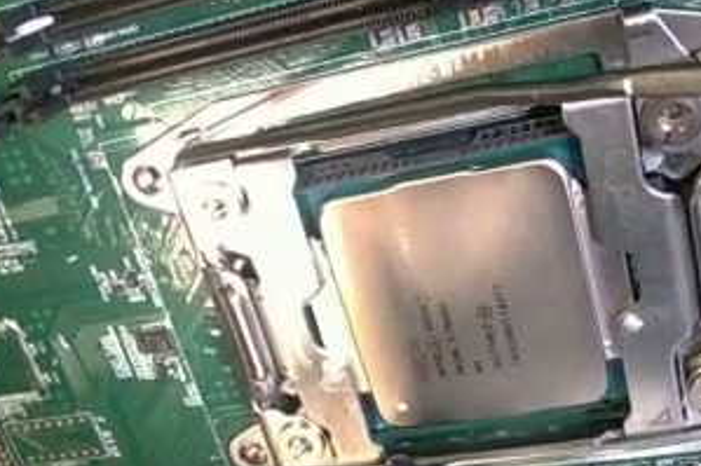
### Does a 100 mm opening suffice to grasp the cpu across its width? Return a boolean.
true

### How far does the thin lever lie from the point of view of this shot?
Depth: 130 mm.

### I want to know how far the cpu is from the camera.
140 mm from the camera.

